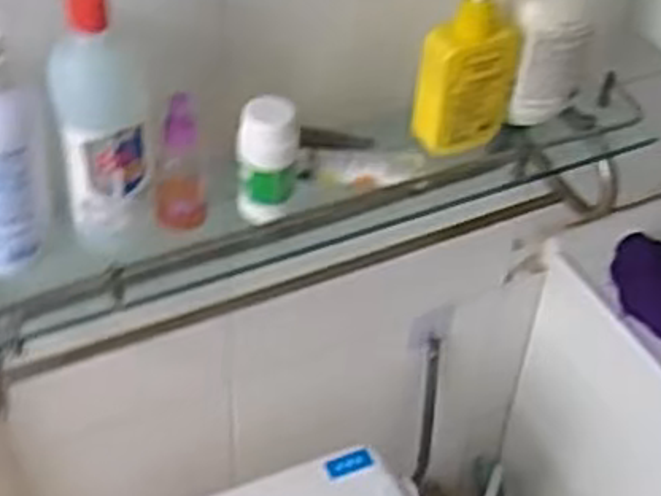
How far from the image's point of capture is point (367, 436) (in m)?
1.256

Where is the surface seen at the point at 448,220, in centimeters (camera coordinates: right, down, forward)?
(10.4, -2.4, 94.6)

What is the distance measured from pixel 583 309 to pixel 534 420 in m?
0.234

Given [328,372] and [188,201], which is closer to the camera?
[188,201]

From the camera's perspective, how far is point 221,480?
118.5 centimetres

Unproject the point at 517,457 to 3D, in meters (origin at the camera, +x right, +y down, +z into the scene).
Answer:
(0.252, 0.282, 1.468)

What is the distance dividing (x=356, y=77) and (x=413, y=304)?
319 millimetres

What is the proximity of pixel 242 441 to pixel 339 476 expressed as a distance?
0.179 m

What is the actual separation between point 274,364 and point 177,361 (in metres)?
0.116

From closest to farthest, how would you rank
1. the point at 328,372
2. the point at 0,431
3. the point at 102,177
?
the point at 102,177
the point at 0,431
the point at 328,372

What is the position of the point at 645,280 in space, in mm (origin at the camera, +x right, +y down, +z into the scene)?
(332, 34, 1139)

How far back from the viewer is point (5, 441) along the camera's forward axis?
3.322 feet

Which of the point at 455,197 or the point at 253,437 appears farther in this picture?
the point at 253,437

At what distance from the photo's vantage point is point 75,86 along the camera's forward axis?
0.684 m

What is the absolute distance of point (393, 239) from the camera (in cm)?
92.8

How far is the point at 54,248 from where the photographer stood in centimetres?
77.9

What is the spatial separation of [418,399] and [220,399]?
10.08 inches

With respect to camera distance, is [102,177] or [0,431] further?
[0,431]

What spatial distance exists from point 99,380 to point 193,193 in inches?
12.76

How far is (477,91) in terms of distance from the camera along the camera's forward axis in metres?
0.833

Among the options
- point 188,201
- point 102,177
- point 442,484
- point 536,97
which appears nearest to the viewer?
point 102,177

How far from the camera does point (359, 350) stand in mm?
1181

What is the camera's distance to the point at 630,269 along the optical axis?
3.768ft
